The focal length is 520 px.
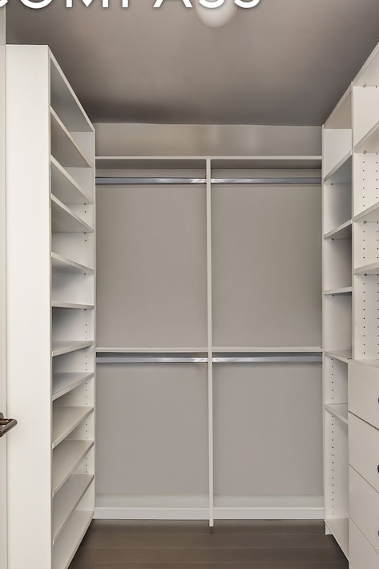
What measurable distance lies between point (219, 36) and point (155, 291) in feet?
4.69

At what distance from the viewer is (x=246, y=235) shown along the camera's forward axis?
320 centimetres

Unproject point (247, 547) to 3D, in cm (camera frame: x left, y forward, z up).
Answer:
(-30, 268, -139)

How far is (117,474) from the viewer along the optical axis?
3.09 metres

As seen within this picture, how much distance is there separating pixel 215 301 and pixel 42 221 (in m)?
1.50

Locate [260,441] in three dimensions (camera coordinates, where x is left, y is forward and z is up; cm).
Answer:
(-43, 310, -95)

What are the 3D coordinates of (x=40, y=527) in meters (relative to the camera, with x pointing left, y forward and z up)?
(0.53, 1.80, -0.86)

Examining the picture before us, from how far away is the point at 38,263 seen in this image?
6.12 ft

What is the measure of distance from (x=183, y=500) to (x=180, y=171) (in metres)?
2.00

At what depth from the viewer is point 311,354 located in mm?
3140

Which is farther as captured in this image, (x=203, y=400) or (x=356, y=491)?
(x=203, y=400)

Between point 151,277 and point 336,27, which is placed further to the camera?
point 151,277

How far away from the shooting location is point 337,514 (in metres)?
2.80

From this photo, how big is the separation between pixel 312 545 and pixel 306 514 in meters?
0.36

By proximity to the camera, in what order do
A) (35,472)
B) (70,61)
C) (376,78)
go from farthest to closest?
(70,61) > (376,78) > (35,472)

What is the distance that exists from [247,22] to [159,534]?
2600 millimetres

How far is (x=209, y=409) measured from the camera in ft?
9.82

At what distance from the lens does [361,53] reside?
253 centimetres

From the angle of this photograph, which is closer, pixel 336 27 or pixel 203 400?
pixel 336 27

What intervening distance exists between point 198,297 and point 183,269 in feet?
0.64

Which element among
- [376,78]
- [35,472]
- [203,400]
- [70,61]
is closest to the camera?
[35,472]

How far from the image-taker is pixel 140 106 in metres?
3.11

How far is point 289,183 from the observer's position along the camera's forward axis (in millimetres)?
3212
